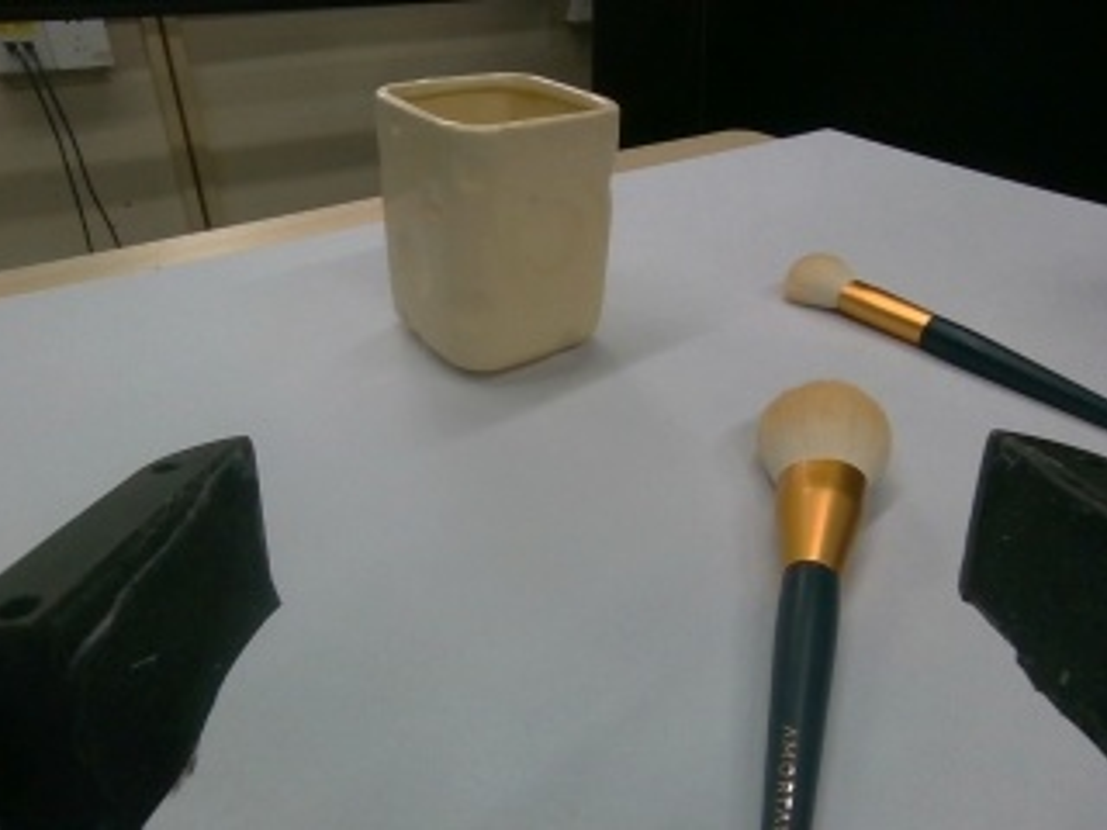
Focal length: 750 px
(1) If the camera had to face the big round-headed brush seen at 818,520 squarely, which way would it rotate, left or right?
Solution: right
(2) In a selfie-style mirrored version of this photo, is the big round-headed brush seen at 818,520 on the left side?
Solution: yes
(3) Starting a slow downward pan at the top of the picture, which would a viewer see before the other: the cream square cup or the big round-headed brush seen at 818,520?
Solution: the cream square cup
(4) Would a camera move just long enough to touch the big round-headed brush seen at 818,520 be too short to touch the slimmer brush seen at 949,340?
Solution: yes
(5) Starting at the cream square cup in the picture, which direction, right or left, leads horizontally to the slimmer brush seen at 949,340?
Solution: right
